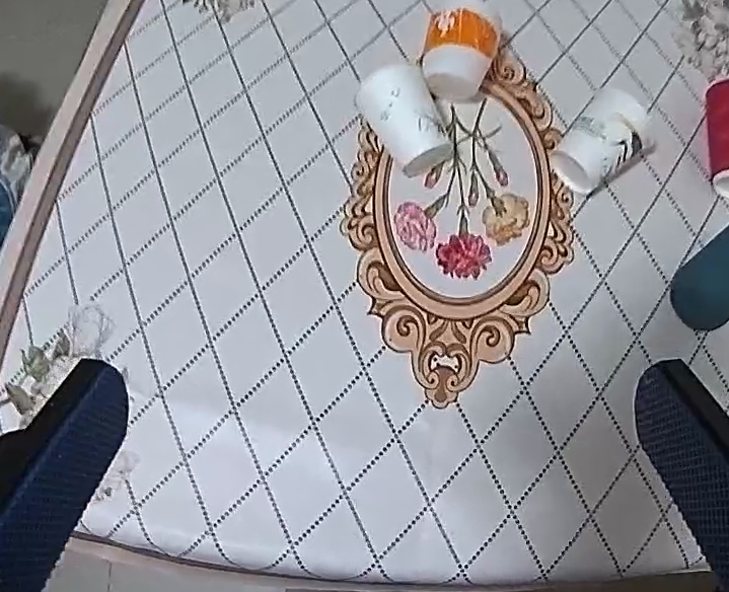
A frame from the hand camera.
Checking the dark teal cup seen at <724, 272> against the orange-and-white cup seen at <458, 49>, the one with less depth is the dark teal cup.
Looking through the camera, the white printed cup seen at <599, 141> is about 520 millimeters away.
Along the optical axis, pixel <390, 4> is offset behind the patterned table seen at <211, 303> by 104 millimeters.
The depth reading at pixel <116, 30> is 652 millimeters.
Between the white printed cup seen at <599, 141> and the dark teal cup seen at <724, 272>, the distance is 165 millimeters.
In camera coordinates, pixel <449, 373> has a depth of 520 millimeters.
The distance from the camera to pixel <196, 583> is 1098 millimeters.
